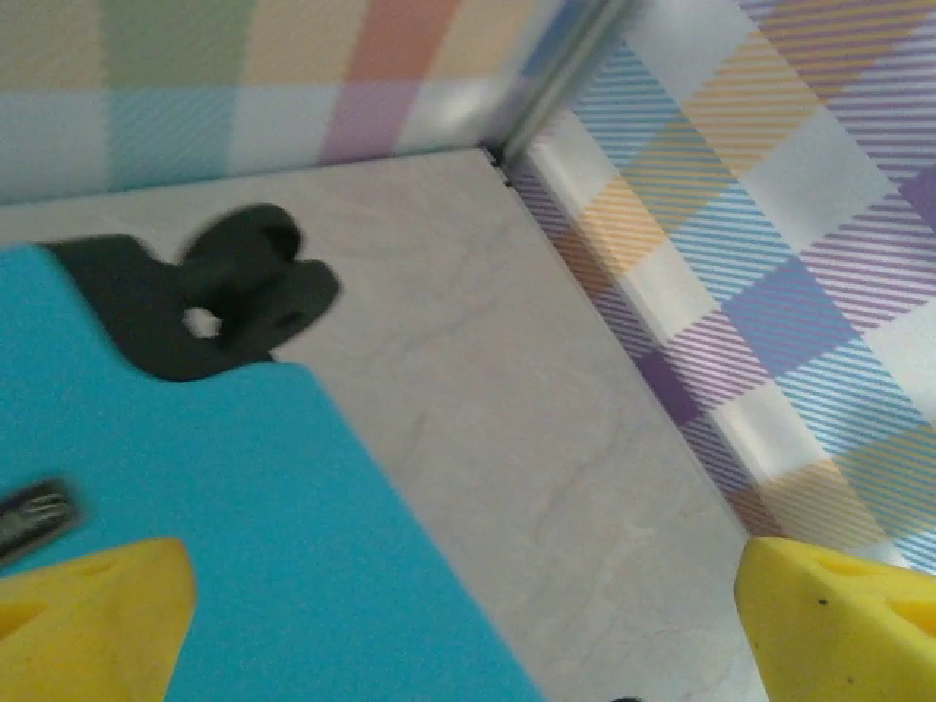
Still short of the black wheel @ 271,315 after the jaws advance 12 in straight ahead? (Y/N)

N.

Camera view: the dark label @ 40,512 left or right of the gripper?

Left.

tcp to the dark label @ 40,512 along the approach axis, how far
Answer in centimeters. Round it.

4 cm.

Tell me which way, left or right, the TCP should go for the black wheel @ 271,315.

Left.

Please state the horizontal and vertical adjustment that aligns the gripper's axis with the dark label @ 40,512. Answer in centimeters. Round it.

Left 10 cm, down 2 cm.

